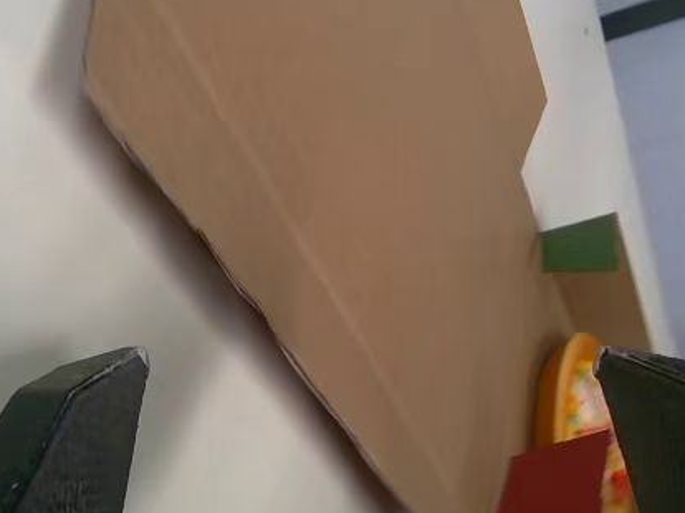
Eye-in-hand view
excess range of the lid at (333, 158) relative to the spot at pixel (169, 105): 5.8 cm
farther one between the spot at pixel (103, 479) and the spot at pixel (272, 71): the spot at pixel (272, 71)
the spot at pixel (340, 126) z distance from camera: 18.7 cm
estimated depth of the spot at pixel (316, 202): 17.0 cm
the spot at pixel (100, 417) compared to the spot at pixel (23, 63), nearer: the spot at pixel (100, 417)
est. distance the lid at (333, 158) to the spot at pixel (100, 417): 11.7 cm
